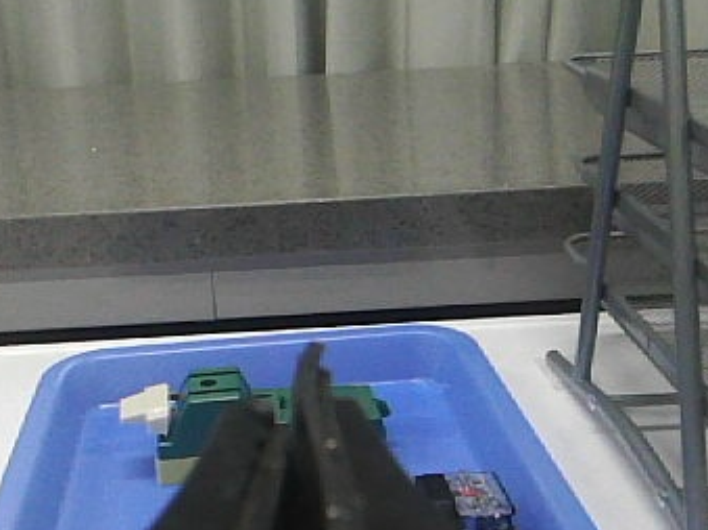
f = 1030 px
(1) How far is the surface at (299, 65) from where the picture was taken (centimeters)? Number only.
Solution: 122.8
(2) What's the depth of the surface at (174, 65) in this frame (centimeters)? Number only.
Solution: 121.1
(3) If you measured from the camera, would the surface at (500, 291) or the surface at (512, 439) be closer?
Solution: surface at (512, 439)
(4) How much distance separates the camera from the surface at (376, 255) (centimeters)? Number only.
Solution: 71.8
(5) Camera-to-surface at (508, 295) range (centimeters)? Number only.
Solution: 73.8
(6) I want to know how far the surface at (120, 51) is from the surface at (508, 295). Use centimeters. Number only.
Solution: 68.5
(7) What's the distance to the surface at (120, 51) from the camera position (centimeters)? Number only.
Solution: 122.5
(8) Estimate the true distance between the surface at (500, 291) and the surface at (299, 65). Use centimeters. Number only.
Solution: 58.0
